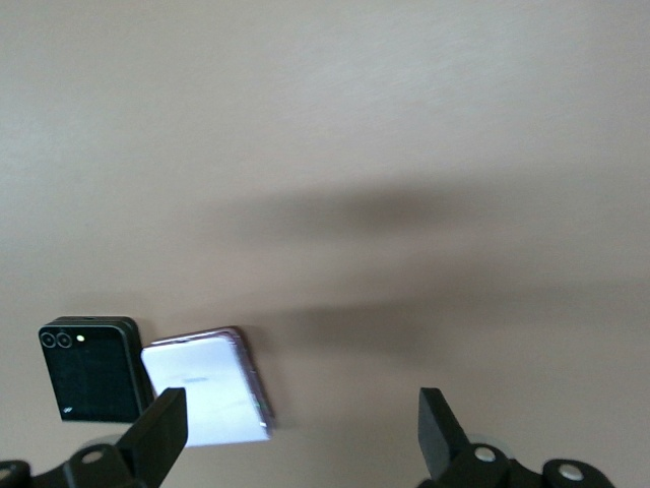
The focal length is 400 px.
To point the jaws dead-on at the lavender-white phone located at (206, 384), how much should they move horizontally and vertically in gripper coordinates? Aligning the claw with the lavender-white phone located at (206, 384) in the gripper's frame takes 0.075 m left and 0.042 m down.
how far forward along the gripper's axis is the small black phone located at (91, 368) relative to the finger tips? In the gripper's forward direction, the gap from the tips to the small black phone located at (91, 368) measures 0.122 m.
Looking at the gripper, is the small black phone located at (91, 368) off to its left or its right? With respect to the fingers, the small black phone located at (91, 368) is located on the left.
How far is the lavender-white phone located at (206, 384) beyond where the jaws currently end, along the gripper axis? The lavender-white phone located at (206, 384) lies ahead of the gripper tips, along the gripper axis, by 0.106 m.
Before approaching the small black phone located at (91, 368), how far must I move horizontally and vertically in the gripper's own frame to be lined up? The sideways and vertical offset from the gripper's axis to the small black phone located at (91, 368) is 0.165 m left and 0.037 m down.
